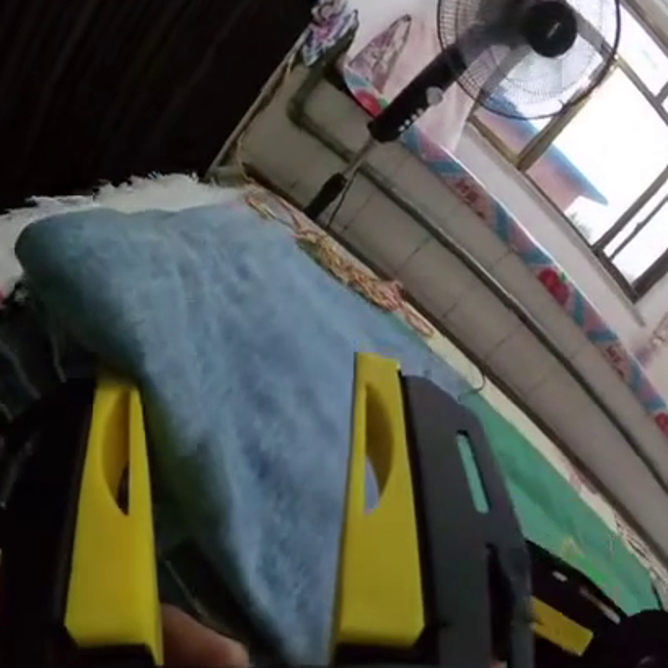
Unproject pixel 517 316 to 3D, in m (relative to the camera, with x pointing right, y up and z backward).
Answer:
(0.805, 0.082, -1.956)

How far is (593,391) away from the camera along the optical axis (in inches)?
79.96

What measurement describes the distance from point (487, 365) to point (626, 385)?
712 mm

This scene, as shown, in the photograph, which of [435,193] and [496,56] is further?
[435,193]

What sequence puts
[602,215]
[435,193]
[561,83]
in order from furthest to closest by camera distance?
[602,215] > [435,193] > [561,83]

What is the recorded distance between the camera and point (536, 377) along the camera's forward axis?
206.3 centimetres

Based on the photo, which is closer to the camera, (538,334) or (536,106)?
(536,106)

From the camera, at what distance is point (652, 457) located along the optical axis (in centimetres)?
210.8

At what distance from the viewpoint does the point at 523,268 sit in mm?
1874

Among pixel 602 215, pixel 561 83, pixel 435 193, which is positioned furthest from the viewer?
pixel 602 215

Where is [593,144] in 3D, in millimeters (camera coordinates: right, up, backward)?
(2539, 1815, -3913)

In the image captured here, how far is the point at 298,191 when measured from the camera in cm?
186.9

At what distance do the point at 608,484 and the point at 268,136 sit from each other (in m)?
2.429

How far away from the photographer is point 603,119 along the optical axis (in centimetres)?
379.9

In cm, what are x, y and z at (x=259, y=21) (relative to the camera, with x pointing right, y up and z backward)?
(-12.5, 62.9, -80.1)

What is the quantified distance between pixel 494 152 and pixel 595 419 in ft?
9.145

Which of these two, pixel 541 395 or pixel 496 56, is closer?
pixel 496 56

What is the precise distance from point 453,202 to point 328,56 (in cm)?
75.3

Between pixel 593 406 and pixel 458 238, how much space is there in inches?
41.89

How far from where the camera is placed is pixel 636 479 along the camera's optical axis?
2.179 metres

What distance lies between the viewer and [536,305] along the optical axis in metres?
1.926

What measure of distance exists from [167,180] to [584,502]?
1520 mm

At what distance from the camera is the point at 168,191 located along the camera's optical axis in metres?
0.833
